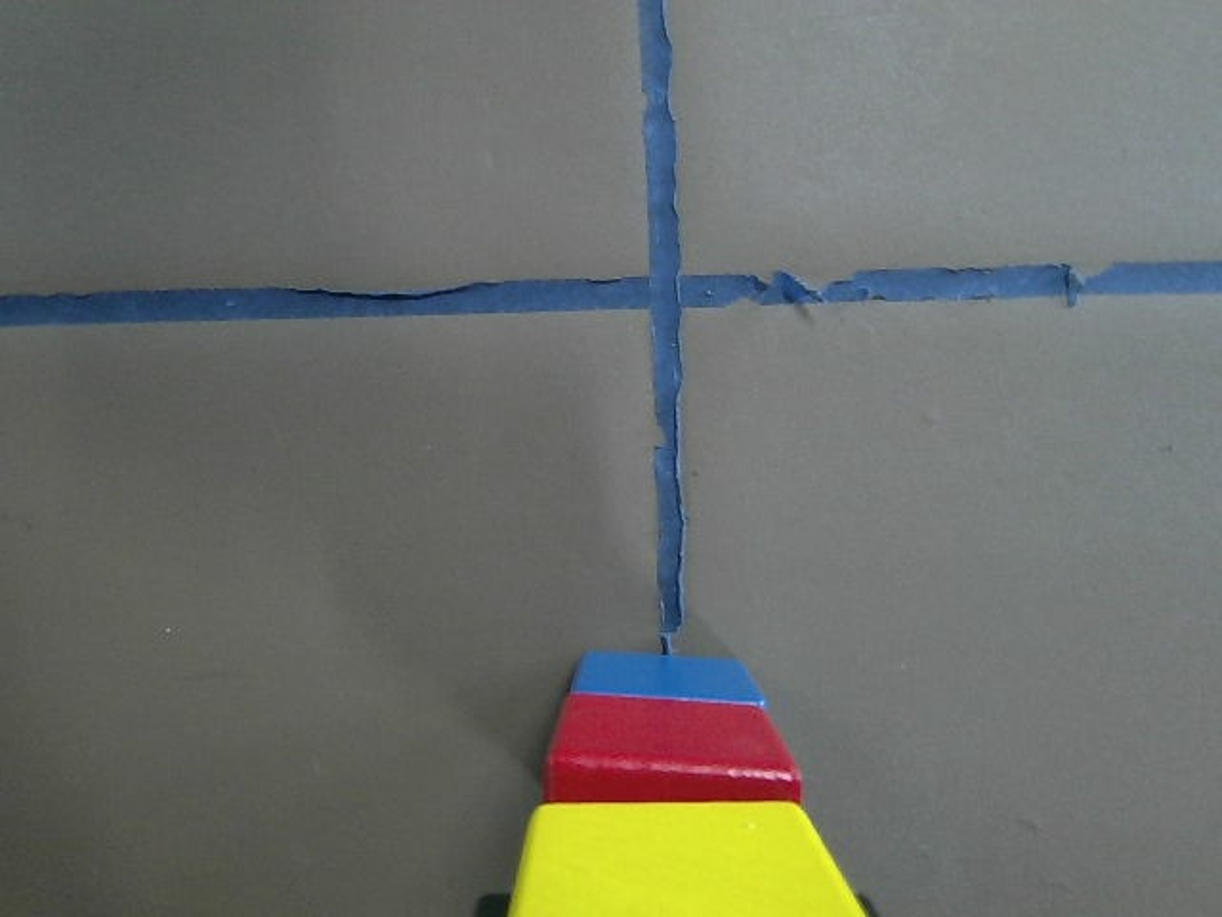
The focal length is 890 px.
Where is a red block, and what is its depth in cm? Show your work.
Pixel: (621, 749)
Edges: (550, 747), (785, 747)
Apparent size = 785 − 550 = 235 px
Real size ≈ 5.0 cm
Depth = focal length × real size ÷ apparent size = 890 × 5.0 ÷ 235 = 18.9 cm
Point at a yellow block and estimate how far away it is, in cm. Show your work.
Pixel: (596, 858)
Edges: (522, 859), (831, 859)
Apparent size = 831 − 522 = 309 px
Real size ≈ 5.0 cm
Depth = focal length × real size ÷ apparent size = 890 × 5.0 ÷ 309 = 14.4 cm
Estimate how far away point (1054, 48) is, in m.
0.277
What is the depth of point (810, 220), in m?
0.276
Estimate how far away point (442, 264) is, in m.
0.275
